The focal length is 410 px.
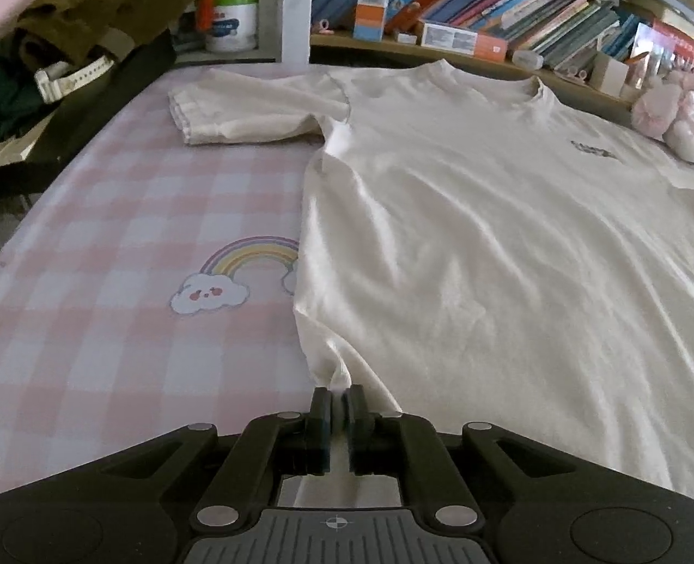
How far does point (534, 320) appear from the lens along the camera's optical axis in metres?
0.213

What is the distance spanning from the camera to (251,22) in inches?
20.39

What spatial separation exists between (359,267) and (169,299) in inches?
4.04

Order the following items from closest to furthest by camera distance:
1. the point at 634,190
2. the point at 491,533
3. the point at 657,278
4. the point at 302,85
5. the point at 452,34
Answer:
the point at 491,533 → the point at 657,278 → the point at 634,190 → the point at 302,85 → the point at 452,34

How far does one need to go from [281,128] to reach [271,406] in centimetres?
24.3

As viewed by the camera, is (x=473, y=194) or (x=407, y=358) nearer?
(x=407, y=358)

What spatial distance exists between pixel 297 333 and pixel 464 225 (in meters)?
0.142

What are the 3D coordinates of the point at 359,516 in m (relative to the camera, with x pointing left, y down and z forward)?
(-0.002, 0.038, 0.059)

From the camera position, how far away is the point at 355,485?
0.452 ft

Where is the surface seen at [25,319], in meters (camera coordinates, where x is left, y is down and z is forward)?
(0.176, 0.018, 0.175)

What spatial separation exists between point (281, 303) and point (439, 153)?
21.6cm

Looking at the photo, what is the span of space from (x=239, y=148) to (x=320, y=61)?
0.344m

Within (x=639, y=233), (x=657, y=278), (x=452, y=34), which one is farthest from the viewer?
(x=452, y=34)

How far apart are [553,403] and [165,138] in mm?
355

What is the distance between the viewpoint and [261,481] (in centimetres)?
6.9

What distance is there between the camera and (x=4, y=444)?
125mm

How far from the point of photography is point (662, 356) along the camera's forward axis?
204mm

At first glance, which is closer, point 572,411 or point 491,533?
point 491,533

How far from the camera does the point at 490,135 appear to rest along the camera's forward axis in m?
0.395

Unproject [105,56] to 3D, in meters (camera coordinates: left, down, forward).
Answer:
(0.268, -0.257, 0.354)

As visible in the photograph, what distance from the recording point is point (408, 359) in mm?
184

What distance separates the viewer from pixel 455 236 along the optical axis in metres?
0.258

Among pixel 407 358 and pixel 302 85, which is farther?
pixel 302 85
